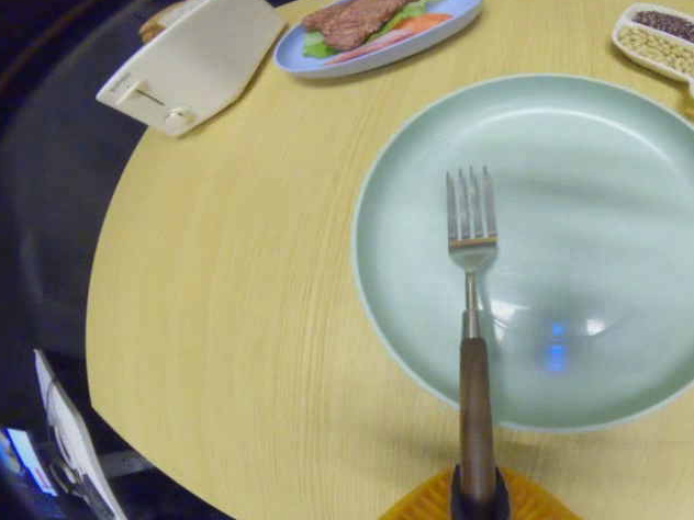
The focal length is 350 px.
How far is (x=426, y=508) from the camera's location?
0.088 metres

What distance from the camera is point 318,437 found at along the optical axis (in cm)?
19.5

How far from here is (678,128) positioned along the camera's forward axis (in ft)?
0.382

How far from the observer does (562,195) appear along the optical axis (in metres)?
0.156

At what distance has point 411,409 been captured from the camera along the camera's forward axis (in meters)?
0.171

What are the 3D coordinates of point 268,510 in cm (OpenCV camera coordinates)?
(-8.9, 20.8, 20.7)

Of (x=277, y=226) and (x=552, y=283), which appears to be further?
(x=277, y=226)

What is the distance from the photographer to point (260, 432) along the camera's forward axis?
21.8 centimetres

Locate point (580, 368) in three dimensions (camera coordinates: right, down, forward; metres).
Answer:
(0.105, 0.057, 0.130)

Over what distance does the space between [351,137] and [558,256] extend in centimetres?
16.8

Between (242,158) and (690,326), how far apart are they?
0.348m

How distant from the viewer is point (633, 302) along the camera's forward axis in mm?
126

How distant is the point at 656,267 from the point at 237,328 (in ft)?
0.862

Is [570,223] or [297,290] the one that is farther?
[297,290]

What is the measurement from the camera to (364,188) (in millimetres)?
181

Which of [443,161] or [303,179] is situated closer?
[443,161]

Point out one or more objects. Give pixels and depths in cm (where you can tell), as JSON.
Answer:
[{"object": "pale green plate", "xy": [658, 135], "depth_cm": 12.9}, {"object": "fork", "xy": [473, 242], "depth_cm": 16.9}, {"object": "white toaster", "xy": [196, 57]}]
